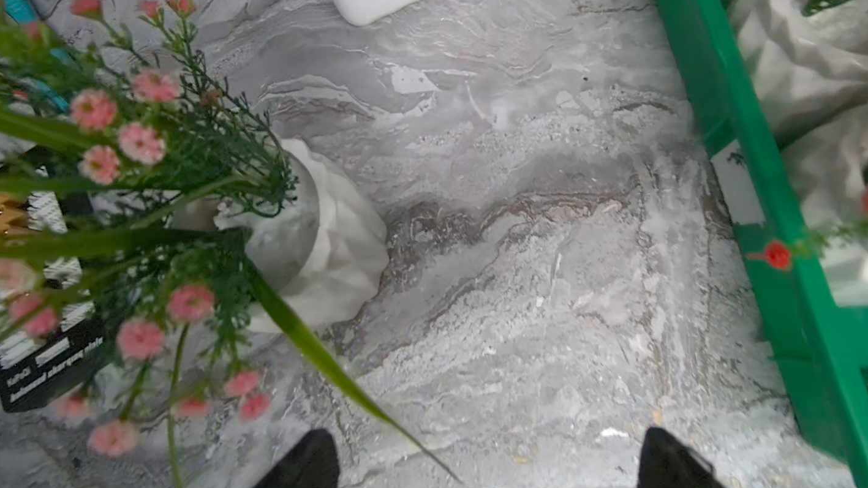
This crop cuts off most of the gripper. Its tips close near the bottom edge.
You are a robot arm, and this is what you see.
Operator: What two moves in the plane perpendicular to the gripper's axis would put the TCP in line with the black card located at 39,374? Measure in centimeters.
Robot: left: 25.5 centimeters, down: 8.8 centimeters
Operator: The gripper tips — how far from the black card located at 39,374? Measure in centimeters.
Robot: 29.1 centimeters
